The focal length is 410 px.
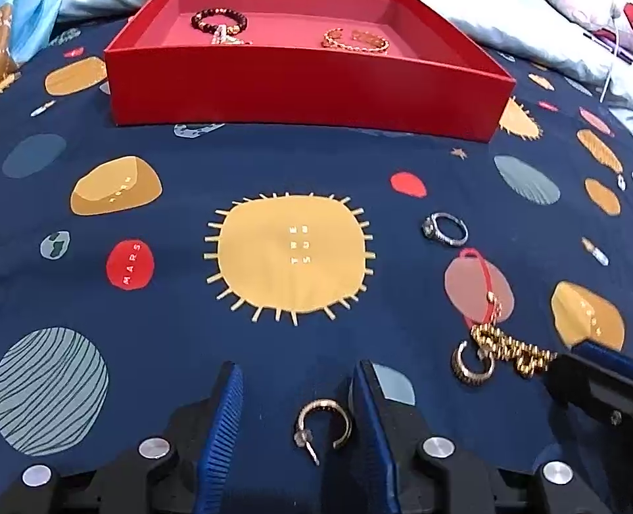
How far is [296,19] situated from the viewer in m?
0.361

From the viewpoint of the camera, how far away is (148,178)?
180mm

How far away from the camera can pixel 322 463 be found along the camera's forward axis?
4.42 inches

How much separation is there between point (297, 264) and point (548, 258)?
132 mm

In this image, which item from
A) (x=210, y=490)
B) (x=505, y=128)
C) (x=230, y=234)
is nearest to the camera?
(x=210, y=490)

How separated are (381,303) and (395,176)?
8.1 centimetres

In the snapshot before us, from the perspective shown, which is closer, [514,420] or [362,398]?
[362,398]

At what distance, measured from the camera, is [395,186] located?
202 millimetres

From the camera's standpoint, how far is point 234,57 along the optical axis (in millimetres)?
186

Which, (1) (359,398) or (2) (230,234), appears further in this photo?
(2) (230,234)

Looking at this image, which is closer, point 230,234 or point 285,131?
point 230,234

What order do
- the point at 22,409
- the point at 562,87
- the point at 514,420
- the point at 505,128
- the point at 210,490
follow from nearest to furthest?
the point at 210,490 → the point at 22,409 → the point at 514,420 → the point at 505,128 → the point at 562,87

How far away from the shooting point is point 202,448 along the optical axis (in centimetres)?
8.0

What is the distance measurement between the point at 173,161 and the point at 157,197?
27 mm

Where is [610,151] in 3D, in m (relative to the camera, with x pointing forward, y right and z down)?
(0.304, 0.283, -0.102)

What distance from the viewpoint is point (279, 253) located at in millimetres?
163

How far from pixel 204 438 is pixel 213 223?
102 mm

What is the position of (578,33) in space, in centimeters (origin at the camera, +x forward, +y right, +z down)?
(64.8, 58.0, -49.1)

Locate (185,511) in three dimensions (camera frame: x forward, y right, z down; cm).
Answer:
(6.3, -2.4, 4.8)

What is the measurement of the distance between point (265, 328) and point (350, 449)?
0.052 metres

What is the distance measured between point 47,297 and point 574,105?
0.498 m

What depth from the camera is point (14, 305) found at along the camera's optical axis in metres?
0.125

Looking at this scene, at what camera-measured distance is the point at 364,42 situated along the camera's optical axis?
337 millimetres
